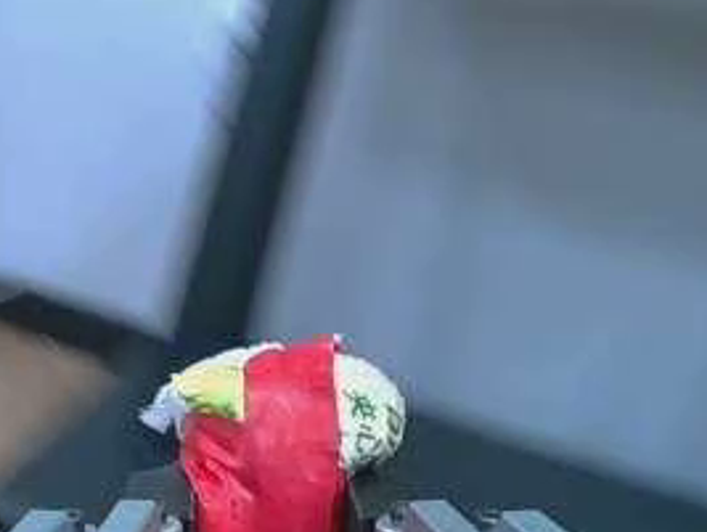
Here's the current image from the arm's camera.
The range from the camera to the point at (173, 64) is 106 cm.
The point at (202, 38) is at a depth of 105 cm.
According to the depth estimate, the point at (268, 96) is 76 cm from the camera.
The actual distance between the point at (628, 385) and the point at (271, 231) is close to 38 cm.
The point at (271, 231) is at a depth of 93 cm.
